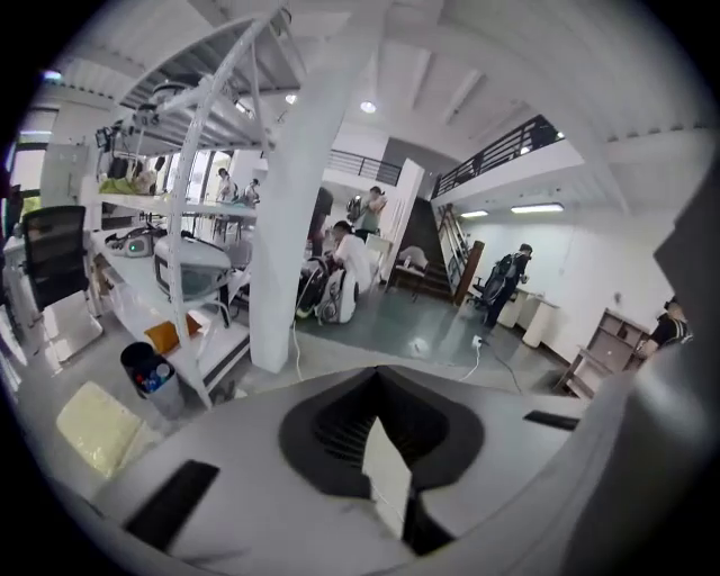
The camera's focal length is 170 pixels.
<question>Work out how far the spot at pixel [218, 326] is from the camera's viewpoint. (in meters)</question>
<answer>0.9 m</answer>
<question>Am I right that the spot at pixel [466, 299] is closer to the camera than the spot at pixel [422, 315], or not? Reply YES or NO.</question>
<answer>NO</answer>
<question>In this picture, how far from the camera is the spot at pixel [449, 165] (meters)?</question>
<answer>5.1 m</answer>
<question>how far apart the spot at pixel [323, 348] and the spot at pixel [466, 299]
(in meters)</question>
<answer>3.4 m</answer>
<question>Distance from camera: which is greater, the spot at pixel [323, 348] or the spot at pixel [341, 231]?</question>
<answer>the spot at pixel [341, 231]</answer>
<question>Estimate depth: the spot at pixel [345, 173]. (in meters)</question>
<answer>5.1 m</answer>
